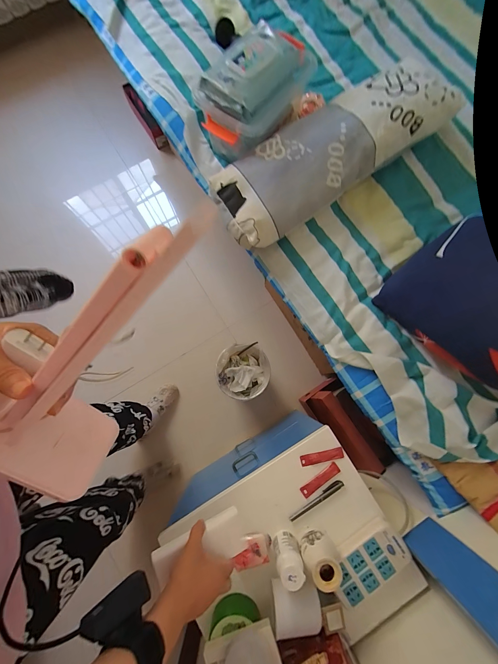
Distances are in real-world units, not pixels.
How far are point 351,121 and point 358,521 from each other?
0.887 metres

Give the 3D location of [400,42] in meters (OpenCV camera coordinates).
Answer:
(0.446, -0.854, 0.782)

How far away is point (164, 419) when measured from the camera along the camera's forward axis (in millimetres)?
1025

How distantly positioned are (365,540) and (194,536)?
14.11 inches

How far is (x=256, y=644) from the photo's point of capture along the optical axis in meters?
0.462

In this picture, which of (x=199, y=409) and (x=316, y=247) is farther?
(x=199, y=409)

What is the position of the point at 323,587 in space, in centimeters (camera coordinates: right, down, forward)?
(13.0, 44.3, 46.1)

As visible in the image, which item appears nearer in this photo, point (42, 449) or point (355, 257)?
point (42, 449)

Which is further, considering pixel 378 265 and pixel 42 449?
pixel 378 265

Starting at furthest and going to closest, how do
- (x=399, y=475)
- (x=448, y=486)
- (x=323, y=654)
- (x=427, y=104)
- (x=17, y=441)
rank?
1. (x=399, y=475)
2. (x=427, y=104)
3. (x=448, y=486)
4. (x=323, y=654)
5. (x=17, y=441)

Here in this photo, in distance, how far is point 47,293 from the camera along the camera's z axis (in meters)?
0.405

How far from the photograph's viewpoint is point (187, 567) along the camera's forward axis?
38.7 centimetres

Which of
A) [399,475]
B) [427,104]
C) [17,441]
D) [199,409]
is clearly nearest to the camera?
[17,441]

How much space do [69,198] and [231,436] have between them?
2180 mm

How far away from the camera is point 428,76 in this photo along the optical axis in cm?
62.9

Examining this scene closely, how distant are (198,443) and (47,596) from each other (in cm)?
75.6

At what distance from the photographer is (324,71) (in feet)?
2.433

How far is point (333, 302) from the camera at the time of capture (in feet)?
2.114

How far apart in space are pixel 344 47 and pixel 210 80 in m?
0.514

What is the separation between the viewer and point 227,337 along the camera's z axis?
44.18 inches

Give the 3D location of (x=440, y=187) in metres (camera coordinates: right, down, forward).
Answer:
(0.503, -0.380, 0.698)

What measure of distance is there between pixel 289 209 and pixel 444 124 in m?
0.444

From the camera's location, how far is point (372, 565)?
530 millimetres
